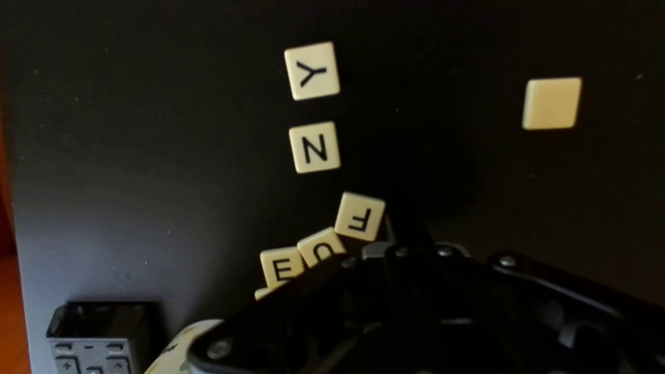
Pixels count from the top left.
distance from camera to the N-like block at column 314, row 148?
0.160m
How much is the width of the blank-faced block at column 552, row 104?
0.021m
Find the depth of the blank-faced block at column 552, row 104.
0.150m
